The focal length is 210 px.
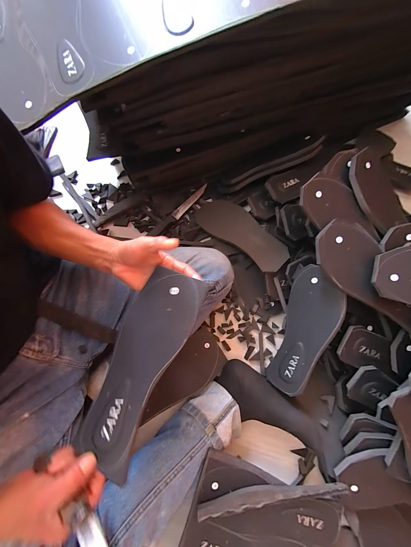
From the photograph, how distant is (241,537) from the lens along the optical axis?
36.3 cm

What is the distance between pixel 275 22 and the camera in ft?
1.021

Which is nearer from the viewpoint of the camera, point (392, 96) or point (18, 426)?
point (18, 426)

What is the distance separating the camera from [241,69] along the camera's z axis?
382 mm

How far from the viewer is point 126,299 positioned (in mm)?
395

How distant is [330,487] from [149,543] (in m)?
0.309

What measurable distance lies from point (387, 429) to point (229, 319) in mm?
348

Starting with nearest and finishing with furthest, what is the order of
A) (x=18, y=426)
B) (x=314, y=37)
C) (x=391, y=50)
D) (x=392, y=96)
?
(x=18, y=426)
(x=314, y=37)
(x=391, y=50)
(x=392, y=96)

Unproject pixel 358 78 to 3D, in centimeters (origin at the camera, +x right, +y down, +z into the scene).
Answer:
(34.8, -44.3, 48.1)

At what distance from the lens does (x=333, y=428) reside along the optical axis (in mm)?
420

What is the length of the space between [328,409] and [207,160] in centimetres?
62.7

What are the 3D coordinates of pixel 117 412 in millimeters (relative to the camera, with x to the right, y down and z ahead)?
(-112, 178, 271)

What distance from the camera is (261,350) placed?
1.608 ft

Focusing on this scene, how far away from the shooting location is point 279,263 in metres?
0.454

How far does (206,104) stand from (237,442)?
0.705 metres

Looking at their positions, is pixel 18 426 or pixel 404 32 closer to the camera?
pixel 18 426

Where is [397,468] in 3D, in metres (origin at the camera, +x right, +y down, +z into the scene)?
(0.330, 0.337, 0.364)

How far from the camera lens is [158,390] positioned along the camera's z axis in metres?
0.431

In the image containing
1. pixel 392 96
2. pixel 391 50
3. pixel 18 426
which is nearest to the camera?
pixel 18 426

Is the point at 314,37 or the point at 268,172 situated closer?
the point at 314,37

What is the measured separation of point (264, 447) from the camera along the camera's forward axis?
44.5cm

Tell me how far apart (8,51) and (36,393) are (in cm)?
55.8

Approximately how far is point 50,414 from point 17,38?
60.7cm
